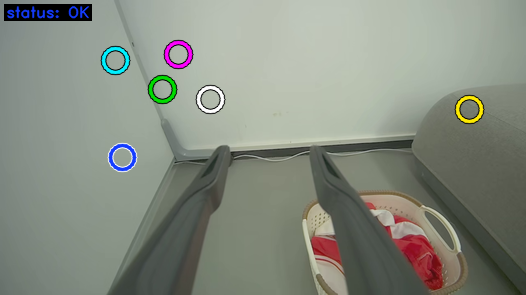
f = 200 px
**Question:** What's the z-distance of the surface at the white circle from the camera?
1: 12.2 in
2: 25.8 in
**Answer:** 2

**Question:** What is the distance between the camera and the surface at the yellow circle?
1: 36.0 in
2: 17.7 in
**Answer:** 2

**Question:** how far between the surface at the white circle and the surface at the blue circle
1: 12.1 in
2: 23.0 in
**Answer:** 1

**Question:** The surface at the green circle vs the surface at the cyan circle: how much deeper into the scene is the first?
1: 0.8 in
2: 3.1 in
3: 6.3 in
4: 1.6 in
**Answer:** 3

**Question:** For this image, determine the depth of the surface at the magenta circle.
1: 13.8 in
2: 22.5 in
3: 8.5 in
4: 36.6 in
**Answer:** 2

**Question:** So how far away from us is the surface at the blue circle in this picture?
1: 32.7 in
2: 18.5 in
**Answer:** 2

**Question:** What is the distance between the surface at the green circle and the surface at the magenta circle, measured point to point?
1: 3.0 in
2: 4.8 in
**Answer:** 2

